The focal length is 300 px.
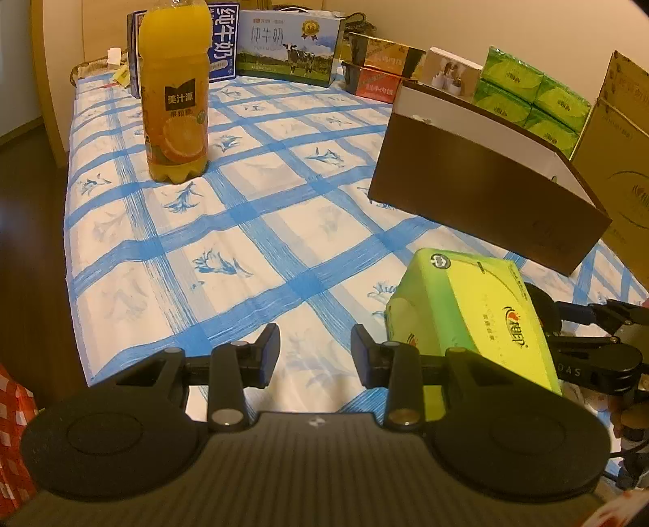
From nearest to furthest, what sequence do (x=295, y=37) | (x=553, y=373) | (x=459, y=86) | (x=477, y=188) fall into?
(x=553, y=373) → (x=477, y=188) → (x=459, y=86) → (x=295, y=37)

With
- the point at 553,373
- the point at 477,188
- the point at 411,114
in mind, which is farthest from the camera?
the point at 411,114

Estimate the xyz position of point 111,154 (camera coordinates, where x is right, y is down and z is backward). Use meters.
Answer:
(-0.322, -0.162, -0.377)

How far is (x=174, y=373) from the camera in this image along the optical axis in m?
0.08

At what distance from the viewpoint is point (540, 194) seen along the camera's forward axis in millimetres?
284

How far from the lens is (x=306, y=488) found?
4.1 centimetres

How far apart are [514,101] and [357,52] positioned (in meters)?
0.40

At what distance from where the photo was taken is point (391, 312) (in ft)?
0.79

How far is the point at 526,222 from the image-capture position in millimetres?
316

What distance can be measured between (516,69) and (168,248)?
0.71 m

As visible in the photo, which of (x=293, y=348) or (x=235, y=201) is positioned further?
(x=235, y=201)

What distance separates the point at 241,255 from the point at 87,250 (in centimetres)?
17.2

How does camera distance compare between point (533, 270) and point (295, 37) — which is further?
point (295, 37)

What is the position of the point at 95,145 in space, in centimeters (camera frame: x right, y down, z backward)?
(-38.2, -19.2, -39.4)

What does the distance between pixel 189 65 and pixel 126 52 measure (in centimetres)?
112.6

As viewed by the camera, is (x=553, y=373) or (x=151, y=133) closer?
(x=553, y=373)

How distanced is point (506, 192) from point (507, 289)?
6.99 inches

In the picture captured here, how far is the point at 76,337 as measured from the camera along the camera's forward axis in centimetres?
19.7

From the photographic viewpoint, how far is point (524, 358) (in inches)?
5.81

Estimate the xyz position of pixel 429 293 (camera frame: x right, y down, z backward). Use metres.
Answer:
(0.071, 0.023, -0.181)

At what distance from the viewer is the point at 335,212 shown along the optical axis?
34.4 cm

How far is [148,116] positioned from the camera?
0.29m

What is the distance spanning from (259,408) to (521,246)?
372 millimetres
